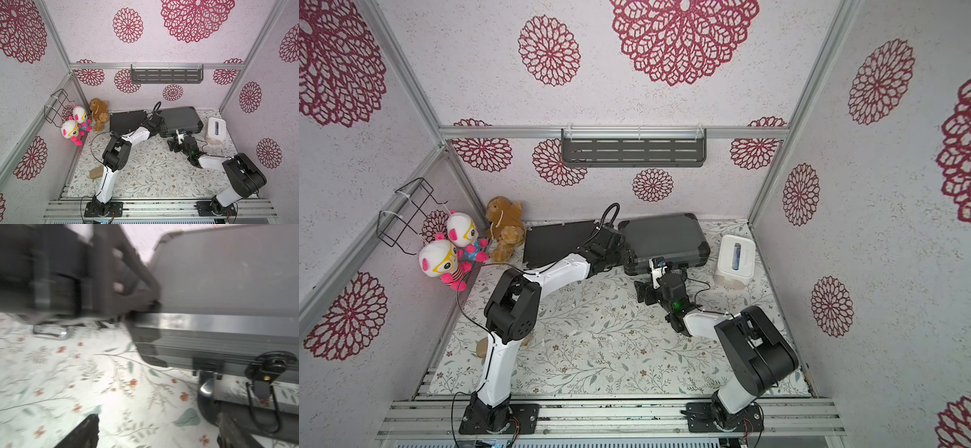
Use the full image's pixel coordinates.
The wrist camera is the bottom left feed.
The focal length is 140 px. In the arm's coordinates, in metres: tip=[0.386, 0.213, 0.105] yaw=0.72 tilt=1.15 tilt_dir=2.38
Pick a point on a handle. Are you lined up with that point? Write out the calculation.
Handle: pixel (296, 428)
Where the gripper would land if lowered vertically: (173, 440)
Gap right in the picture ≈ 0.122 m
Gap up in the picture ≈ 0.006 m
Picture right, in the arm's axes = (cos(yaw), sin(yaw)) = (cos(0.72), sin(0.72)) = (0.752, 0.659)
Picture up, in the arm's axes = (-sin(yaw), cos(yaw)) = (-0.659, 0.752)
Move = gap right × picture right + gap up × picture up = 0.122 × (0.752, 0.659) + 0.006 × (-0.659, 0.752) = (0.088, 0.085) m
New position = tip + move = (0.386, 0.213) + (0.088, 0.085) = (0.474, 0.298) m
Distance to move = √(0.088² + 0.085²) = 0.122 m
Lined up (within 0.02 m)? 0.122 ≥ 0.02, so no
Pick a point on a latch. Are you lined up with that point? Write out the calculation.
Latch: pixel (272, 366)
Where the gripper would land if lowered vertically: (173, 440)
Gap right in the picture ≈ 0.105 m
Gap up in the picture ≈ 0.048 m
Picture right, in the arm's axes = (cos(yaw), sin(yaw)) = (cos(0.72), sin(0.72)) = (0.752, 0.659)
Picture up, in the arm's axes = (-sin(yaw), cos(yaw)) = (-0.659, 0.752)
Move = gap right × picture right + gap up × picture up = 0.105 × (0.752, 0.659) + 0.048 × (-0.659, 0.752) = (0.047, 0.105) m
New position = tip + move = (0.386, 0.213) + (0.047, 0.105) = (0.433, 0.318) m
Distance to move = √(0.047² + 0.105²) = 0.115 m
Lined up (within 0.02 m)? 0.115 ≥ 0.02, so no
